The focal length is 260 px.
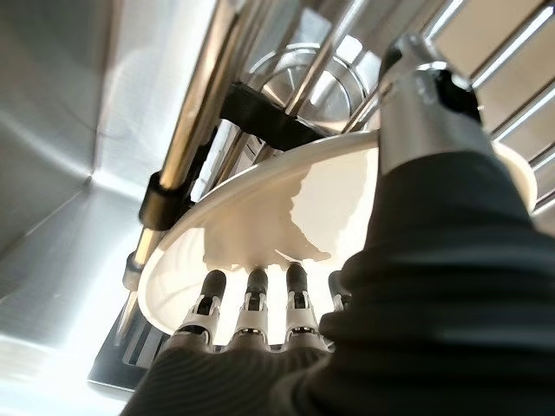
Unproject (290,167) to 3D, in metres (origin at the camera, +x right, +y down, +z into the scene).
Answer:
(0.006, -0.013, 0.079)

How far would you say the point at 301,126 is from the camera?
0.443 feet

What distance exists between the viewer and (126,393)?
19.2 cm

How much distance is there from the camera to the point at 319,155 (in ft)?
0.257

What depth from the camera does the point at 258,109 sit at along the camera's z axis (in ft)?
0.431

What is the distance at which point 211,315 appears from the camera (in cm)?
10.5

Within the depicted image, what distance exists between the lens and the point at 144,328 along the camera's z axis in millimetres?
210

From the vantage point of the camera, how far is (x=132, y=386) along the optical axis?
0.193 m

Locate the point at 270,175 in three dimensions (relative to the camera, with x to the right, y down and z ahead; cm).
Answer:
(0.0, -1.1, 8.1)

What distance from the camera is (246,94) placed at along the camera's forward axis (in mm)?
128

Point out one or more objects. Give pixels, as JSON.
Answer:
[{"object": "plate", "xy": [261, 225]}]
